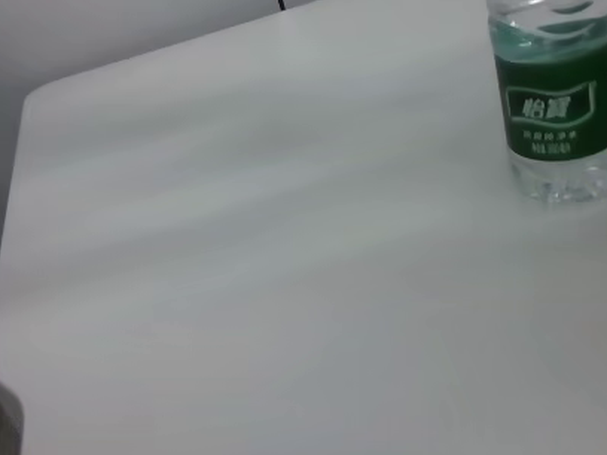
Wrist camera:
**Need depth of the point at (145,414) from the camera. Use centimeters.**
About 40 centimeters

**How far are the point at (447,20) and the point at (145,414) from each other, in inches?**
About 17 inches

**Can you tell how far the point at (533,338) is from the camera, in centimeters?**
About 38 centimeters

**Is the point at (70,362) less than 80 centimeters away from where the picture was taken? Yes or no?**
Yes

